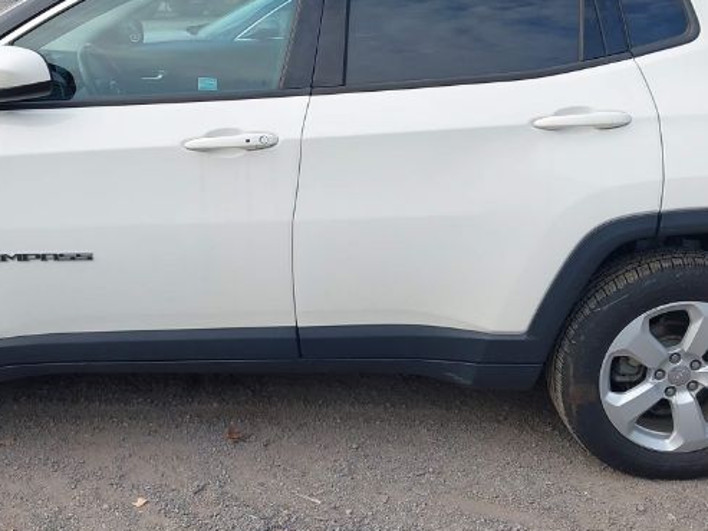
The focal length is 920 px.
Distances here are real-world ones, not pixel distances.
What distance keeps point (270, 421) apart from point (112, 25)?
1554mm

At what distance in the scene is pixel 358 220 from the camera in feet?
9.33

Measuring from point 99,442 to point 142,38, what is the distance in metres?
1.45

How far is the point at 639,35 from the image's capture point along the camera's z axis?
293 cm

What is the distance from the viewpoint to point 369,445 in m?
3.33

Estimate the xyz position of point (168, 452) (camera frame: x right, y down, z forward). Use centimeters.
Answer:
(-65, 66, 323)

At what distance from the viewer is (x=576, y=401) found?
120 inches

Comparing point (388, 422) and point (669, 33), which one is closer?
point (669, 33)

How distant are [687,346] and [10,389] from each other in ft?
8.27

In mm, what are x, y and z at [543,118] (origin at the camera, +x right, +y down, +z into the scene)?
(574, -450, 2825)

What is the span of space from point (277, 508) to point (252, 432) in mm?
483

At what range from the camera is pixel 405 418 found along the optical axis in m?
3.53

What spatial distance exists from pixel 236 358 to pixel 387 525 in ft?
2.30

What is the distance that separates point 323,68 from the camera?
9.38ft

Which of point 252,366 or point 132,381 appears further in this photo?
point 132,381

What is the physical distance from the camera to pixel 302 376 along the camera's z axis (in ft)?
12.6

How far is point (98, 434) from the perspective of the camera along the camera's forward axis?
3.34 m

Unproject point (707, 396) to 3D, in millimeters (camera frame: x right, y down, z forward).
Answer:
(1168, 431, 3203)

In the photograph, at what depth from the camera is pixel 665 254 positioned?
9.93 ft

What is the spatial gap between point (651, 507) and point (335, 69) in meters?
1.70
